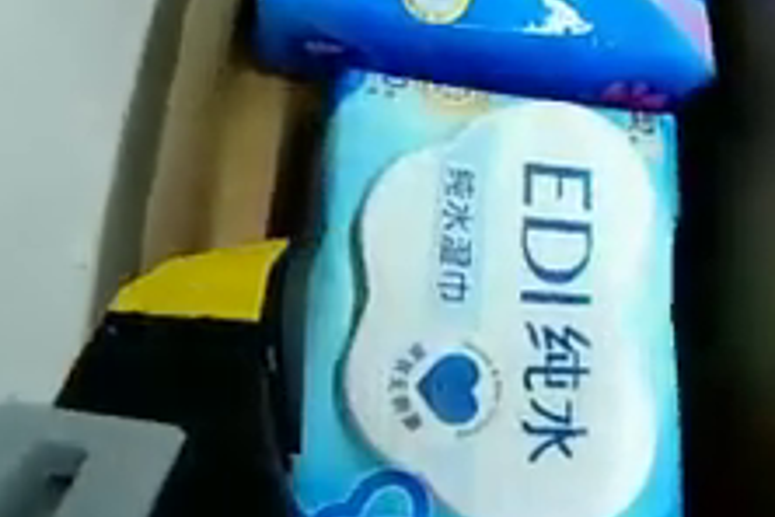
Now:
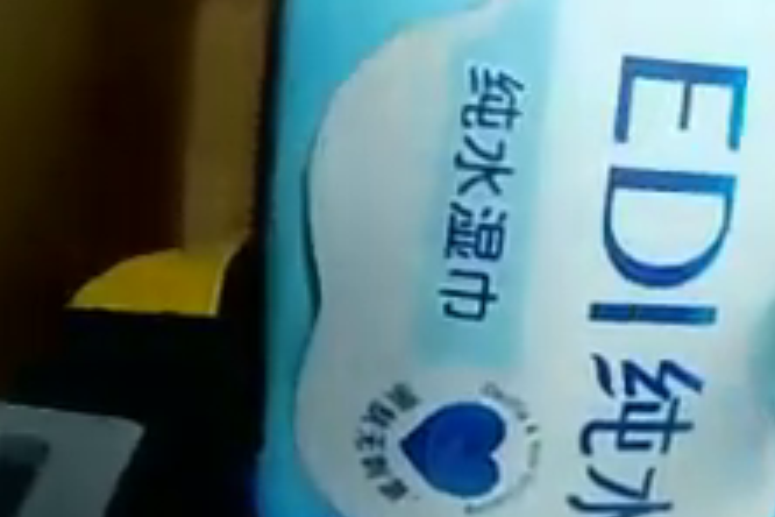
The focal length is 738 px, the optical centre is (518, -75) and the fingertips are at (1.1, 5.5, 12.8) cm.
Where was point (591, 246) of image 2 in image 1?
[518, 259]
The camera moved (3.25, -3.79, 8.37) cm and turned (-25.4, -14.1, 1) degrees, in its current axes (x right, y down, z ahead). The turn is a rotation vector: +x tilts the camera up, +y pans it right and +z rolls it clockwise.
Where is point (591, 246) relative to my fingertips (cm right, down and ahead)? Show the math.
Match in image 1: (518, 259)
Lens distortion: large, but it has little effect on this depth
Corrected for the turn = (518, 259) rotated by (25.4, 14.1, -1) degrees = (701, -87)
Parallax in y = -87 − 246 = -333 px
Pixels from centre = -87 − (-75) = -12 px
Depth = (focal length × move down − pixels from centre × move ahead) / parallax = (738 × (-3.79) − (-12) × 8.37) / (-333) = (-2797.02 − (-100.44)) / (-333) = -2696.58 / (-333) = 8.1 cm
Right of the camera ≈ 0.9 cm
Down from the camera ≈ 3.8 cm
From the fingertips = (right, down, depth) − fingertips = (0.9, 3.8, 8.1) − (1.1, 5.5, 12.8) = (-0.2, -1.7, -4.7) cm
If I closed now, would that point be between the fingertips? maybe
